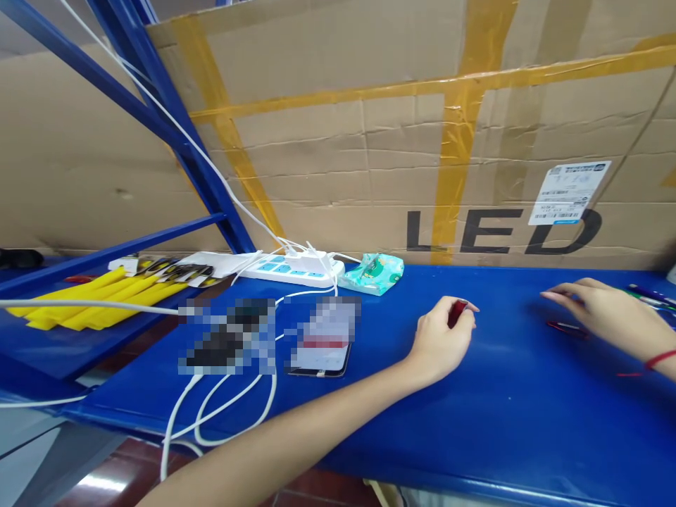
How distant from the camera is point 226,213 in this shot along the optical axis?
50.4cm

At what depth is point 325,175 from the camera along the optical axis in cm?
41.2

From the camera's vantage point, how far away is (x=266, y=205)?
1.615 ft

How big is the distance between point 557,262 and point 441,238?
0.241 metres

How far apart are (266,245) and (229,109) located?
33.9 centimetres

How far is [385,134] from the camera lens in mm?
339

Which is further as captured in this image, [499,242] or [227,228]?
[227,228]

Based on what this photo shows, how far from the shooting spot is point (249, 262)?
512 mm

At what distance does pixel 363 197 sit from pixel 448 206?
0.161m

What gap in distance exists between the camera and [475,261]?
45.0cm

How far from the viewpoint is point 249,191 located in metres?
0.475

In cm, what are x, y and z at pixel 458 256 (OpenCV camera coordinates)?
(26.1, 1.0, 45.4)

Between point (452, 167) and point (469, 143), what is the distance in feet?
0.149

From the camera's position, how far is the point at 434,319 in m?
0.242

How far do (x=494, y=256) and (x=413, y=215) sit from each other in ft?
0.691

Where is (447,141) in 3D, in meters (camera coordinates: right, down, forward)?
(0.168, -0.225, 0.322)

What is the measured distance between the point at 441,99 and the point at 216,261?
1.935ft

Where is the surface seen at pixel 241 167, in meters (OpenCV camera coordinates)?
(-0.177, -0.214, 0.442)

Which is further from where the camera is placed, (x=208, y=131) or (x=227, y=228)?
(x=227, y=228)

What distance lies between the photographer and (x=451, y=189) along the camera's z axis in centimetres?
36.8
